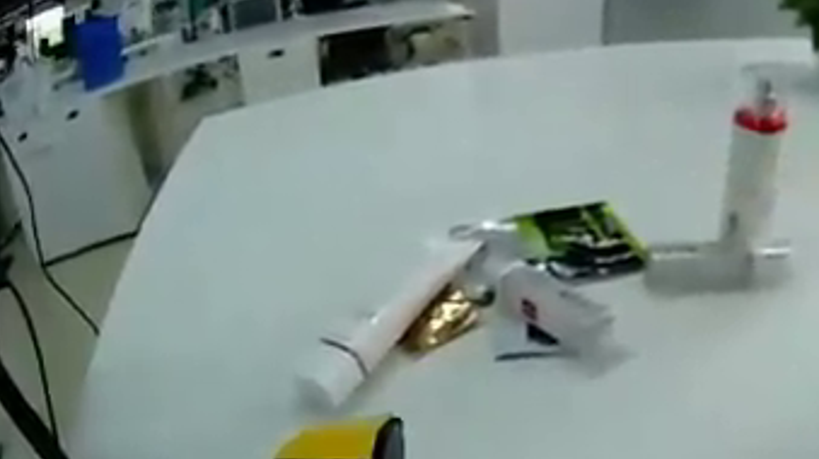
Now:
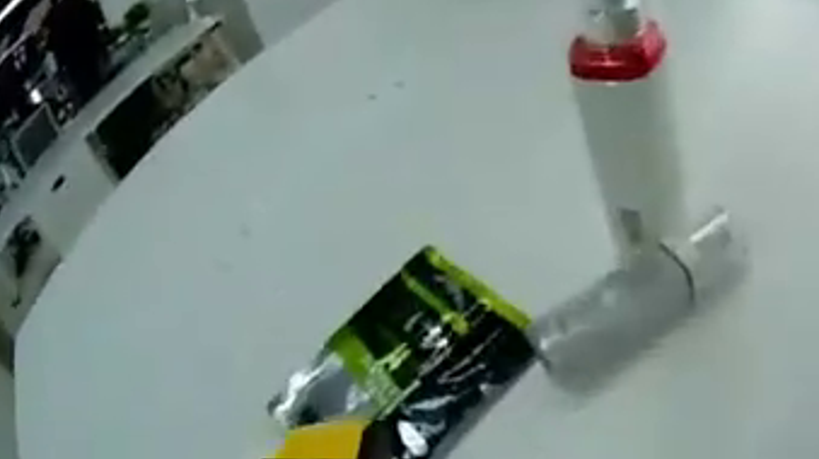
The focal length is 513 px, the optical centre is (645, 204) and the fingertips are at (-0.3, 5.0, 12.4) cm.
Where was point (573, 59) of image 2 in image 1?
[737, 117]
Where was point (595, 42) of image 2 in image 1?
[751, 112]
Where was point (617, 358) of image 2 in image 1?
[692, 289]
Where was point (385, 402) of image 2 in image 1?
[538, 253]
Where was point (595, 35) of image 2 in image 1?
[749, 107]
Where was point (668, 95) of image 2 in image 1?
[778, 152]
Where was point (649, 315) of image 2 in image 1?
[719, 270]
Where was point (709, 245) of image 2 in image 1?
[773, 257]
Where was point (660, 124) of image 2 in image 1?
[769, 168]
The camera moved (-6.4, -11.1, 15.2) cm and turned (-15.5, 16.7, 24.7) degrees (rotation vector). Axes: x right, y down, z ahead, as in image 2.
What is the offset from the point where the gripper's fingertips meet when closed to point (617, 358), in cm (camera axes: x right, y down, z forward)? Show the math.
In image 1: (692, 289)
Lens distortion: small
Corrected for the turn = (692, 289) rotated by (15.5, -16.7, -24.7) degrees = (547, 158)
Parallax in y = 158 − 358 = -200 px
Pixels from centre = 158 − 204 = -46 px
Depth = (focal length × move down − pixels from centre × move ahead) / parallax = (513 × (-11.1) − (-46) × 15.2) / (-200) = (-5694.3 − (-699.2)) / (-200) = -4995.1 / (-200) = 25.0 cm
Right of the camera ≈ -1.4 cm
Down from the camera ≈ 7.7 cm
From the fingertips = (right, down, depth) − fingertips = (-1.4, 7.7, 25.0) − (-0.3, 5.0, 12.4) = (-1.1, 2.7, 12.6) cm
Between the fingers? no
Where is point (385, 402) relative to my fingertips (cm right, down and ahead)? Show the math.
In image 1: (538, 253)
Lens distortion: too large to triangulate
Depth ≈ 23.4 cm
Right of the camera ≈ -13.9 cm
Down from the camera ≈ 10.6 cm
From the fingertips = (right, down, depth) − fingertips = (-13.9, 10.6, 23.4) − (-0.3, 5.0, 12.4) = (-13.6, 5.6, 11.0) cm
Between the fingers? no
